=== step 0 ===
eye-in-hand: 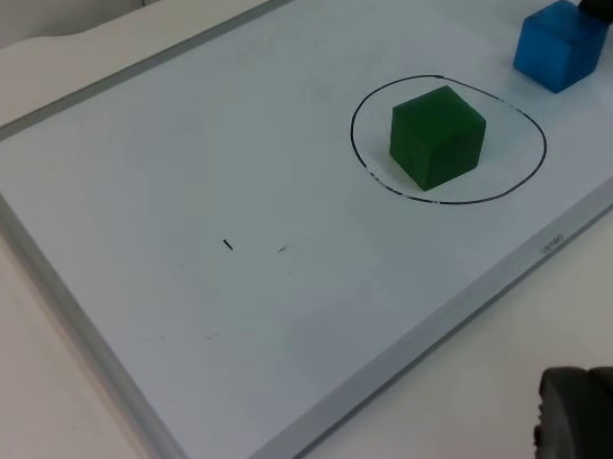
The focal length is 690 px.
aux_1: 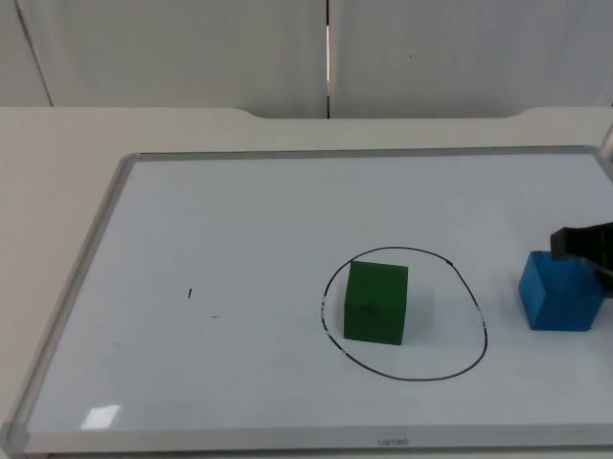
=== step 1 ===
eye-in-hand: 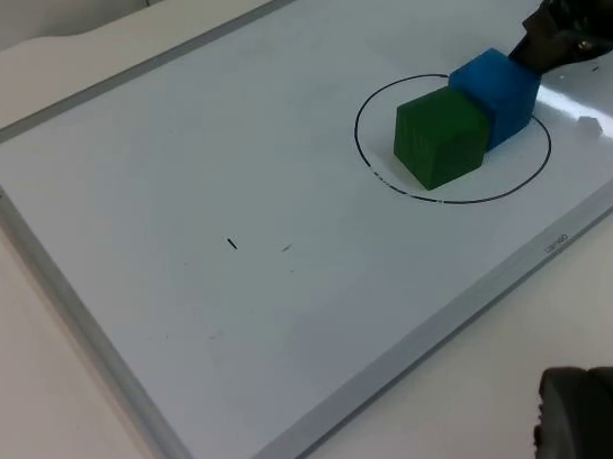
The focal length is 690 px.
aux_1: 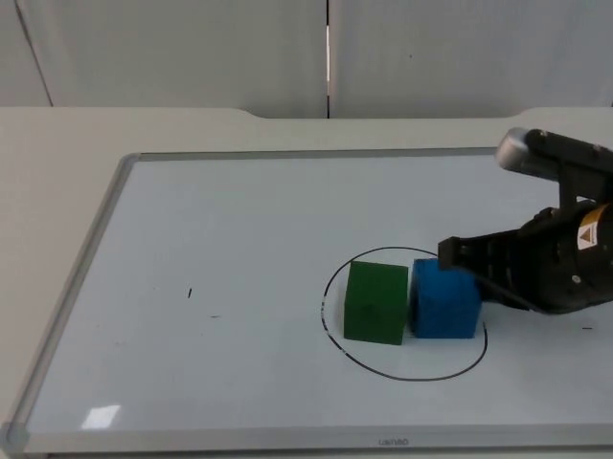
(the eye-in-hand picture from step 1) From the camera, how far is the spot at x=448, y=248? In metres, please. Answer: Around 0.489 metres.
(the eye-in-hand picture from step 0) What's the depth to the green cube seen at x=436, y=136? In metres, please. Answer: It's about 0.492 metres away.
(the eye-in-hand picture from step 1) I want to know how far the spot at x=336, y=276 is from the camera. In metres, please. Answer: I'd estimate 0.478 metres.
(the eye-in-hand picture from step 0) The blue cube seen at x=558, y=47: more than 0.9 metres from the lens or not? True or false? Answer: false
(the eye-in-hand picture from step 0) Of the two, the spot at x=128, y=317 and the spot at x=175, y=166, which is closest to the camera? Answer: The spot at x=128, y=317, I think.
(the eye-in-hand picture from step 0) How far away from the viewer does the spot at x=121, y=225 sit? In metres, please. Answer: Roughly 0.522 metres from the viewpoint.
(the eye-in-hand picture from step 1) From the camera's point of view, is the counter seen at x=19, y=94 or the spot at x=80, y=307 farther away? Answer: I think the counter seen at x=19, y=94.
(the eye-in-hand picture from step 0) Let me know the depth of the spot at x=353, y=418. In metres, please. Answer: 0.411 metres.
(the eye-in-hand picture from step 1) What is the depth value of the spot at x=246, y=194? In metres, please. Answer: Close to 0.535 metres.
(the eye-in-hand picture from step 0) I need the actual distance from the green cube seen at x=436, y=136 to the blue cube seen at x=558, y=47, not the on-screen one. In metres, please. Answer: About 0.169 metres.
